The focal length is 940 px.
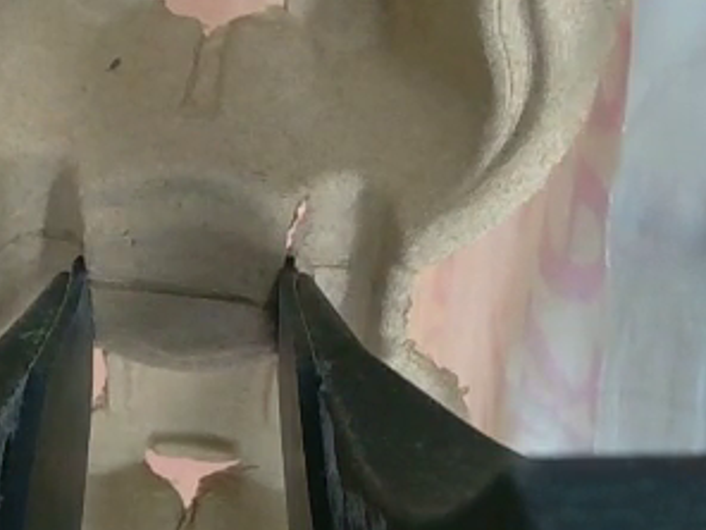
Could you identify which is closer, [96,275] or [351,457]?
[351,457]

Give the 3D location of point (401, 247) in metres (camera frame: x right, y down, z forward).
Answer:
(0.007, -0.003, 0.140)

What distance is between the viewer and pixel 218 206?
136 millimetres

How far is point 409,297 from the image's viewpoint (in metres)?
0.146

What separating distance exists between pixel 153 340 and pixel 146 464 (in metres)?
0.037

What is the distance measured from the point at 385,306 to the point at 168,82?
0.048 m

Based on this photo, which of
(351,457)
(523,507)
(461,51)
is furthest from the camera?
(461,51)

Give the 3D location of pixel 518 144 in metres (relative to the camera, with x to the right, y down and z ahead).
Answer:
(0.022, -0.017, 0.130)

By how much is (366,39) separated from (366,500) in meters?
0.094

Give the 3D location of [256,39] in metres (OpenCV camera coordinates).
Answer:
(-0.016, -0.036, 0.148)

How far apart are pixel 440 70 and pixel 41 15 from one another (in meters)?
0.062

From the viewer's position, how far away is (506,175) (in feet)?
0.434

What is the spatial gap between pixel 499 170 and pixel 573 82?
0.61 inches

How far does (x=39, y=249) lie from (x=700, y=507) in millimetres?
120

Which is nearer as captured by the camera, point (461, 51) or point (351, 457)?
point (351, 457)

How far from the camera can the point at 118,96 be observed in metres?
0.141

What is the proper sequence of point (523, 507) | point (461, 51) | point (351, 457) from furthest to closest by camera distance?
point (461, 51) > point (351, 457) > point (523, 507)

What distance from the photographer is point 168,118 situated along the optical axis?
0.140 meters

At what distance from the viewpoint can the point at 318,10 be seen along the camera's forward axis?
0.149 meters

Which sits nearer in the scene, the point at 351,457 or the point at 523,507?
the point at 523,507

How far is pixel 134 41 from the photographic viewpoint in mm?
145

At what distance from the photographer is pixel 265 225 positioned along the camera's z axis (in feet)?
0.454

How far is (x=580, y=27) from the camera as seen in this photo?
120 millimetres
